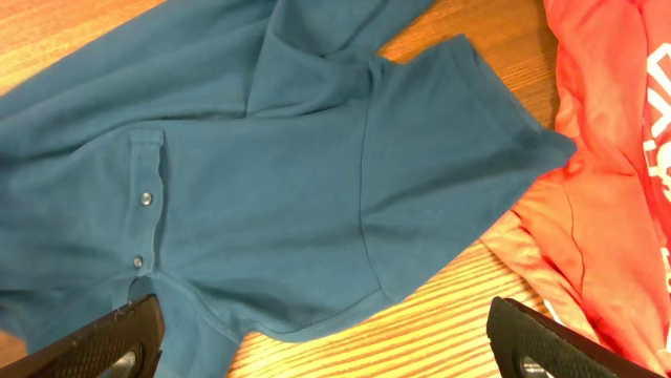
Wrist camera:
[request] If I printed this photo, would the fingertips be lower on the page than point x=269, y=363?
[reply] No.
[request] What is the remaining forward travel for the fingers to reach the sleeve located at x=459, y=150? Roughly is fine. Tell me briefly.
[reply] Approx. 22 cm.
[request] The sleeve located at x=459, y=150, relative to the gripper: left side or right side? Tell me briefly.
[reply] right
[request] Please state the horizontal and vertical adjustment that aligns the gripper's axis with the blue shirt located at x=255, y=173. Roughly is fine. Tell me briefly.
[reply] Move 7 cm left and 5 cm down.
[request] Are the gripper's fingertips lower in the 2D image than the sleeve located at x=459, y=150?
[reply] Yes.
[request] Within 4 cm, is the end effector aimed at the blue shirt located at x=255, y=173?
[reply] no
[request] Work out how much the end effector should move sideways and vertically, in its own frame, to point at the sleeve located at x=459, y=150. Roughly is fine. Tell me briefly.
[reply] You'd move 11 cm right and 3 cm down.
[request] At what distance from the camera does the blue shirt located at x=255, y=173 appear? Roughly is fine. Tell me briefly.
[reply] Estimated at 32 cm.
